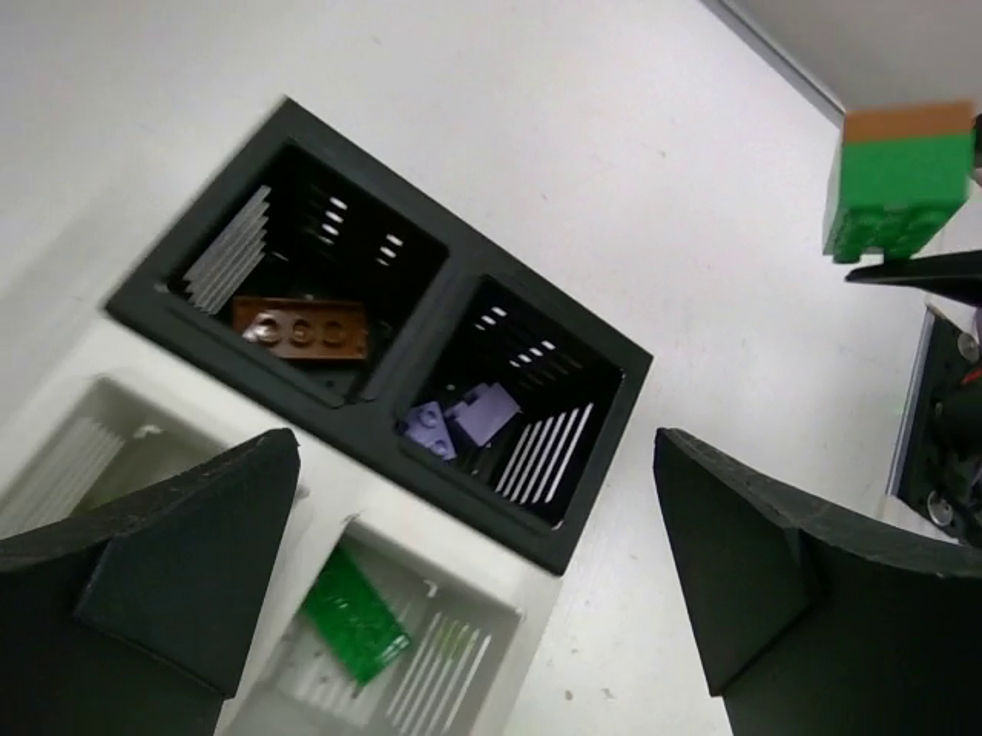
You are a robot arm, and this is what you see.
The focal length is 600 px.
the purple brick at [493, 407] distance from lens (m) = 0.32
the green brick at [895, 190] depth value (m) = 0.17
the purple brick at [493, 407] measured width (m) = 0.02
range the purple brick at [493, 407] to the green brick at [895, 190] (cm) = 20
